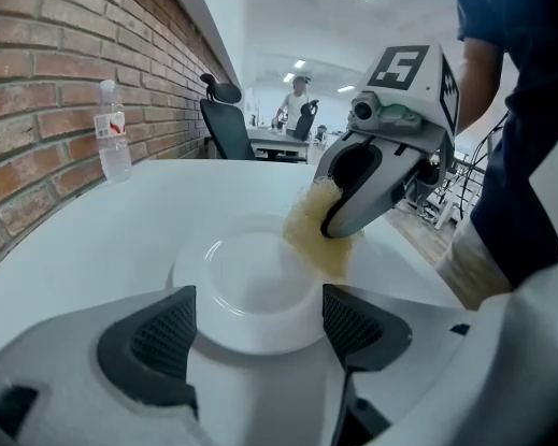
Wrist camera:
Prompt: What's the distance from my viewpoint to the point at (240, 173) (cm)? Return JSON.
Response: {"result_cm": 37.1}

Prompt: The point at (145, 213) or the point at (235, 84), which one's closer? Return JSON.
Response: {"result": "point at (145, 213)"}

Prompt: Along the viewing direction, how far away is the point at (383, 114) (cm)? Return JSON.
Response: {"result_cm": 12.0}

Prompt: How far does the camera sit from the point at (194, 175) (cm)? Return JSON.
Response: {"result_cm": 33.0}

